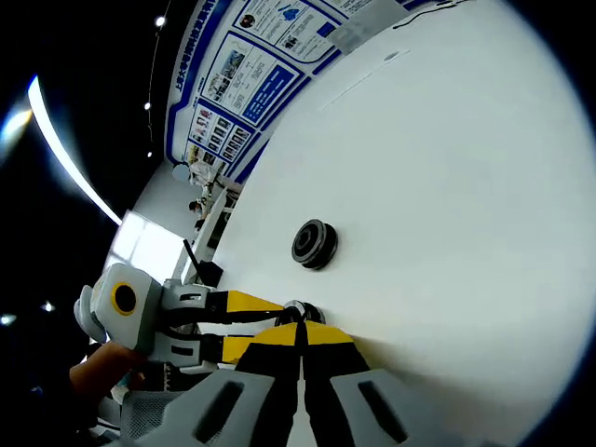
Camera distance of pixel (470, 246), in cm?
Roughly 7.4 cm from the viewpoint.
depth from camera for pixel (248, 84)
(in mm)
1888 mm from the camera.
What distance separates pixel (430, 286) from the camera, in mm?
It's roughly 86 mm from the lens.
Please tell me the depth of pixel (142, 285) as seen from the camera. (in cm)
That's 12.9 cm.
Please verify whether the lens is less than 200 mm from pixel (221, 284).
No
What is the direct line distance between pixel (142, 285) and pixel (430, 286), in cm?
Best guess: 21.8 cm.
